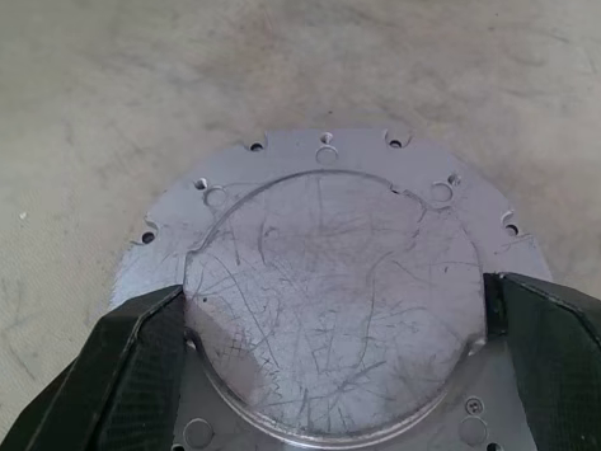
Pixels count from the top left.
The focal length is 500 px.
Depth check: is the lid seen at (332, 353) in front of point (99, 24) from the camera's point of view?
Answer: Yep
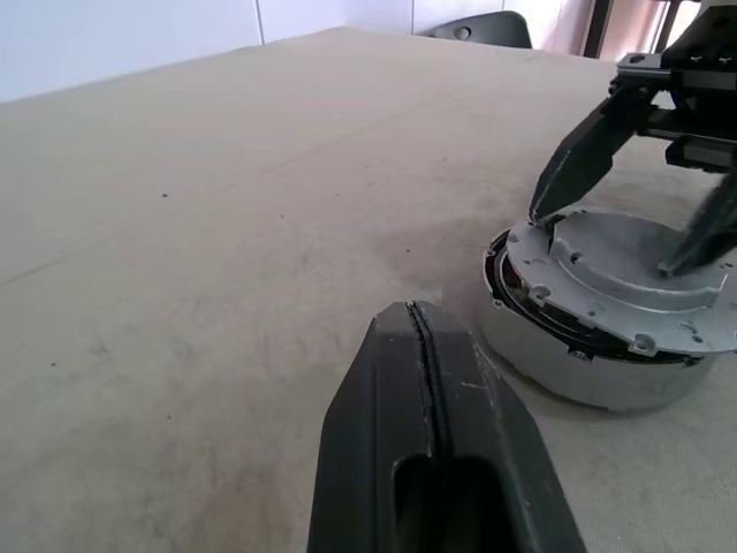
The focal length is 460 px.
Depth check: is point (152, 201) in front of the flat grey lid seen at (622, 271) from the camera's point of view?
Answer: Nope
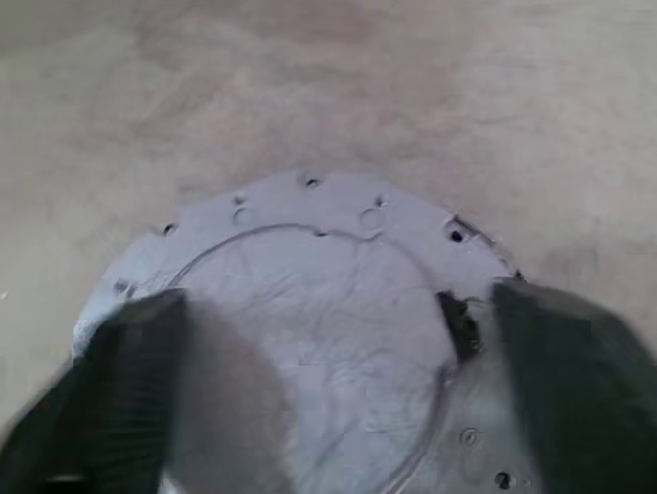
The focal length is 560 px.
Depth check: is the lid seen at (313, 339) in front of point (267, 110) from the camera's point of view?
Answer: Yep
